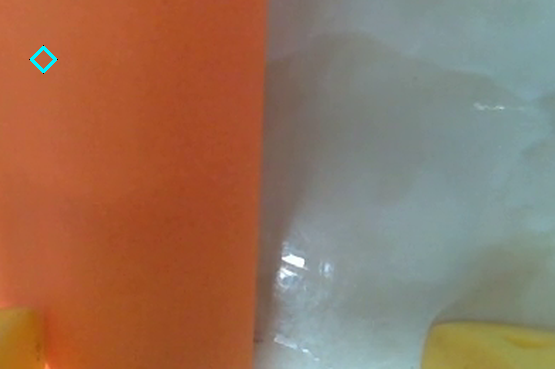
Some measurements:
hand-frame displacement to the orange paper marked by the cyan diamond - 1.1 inches to the left, 1.8 inches up and 0.3 inches forward
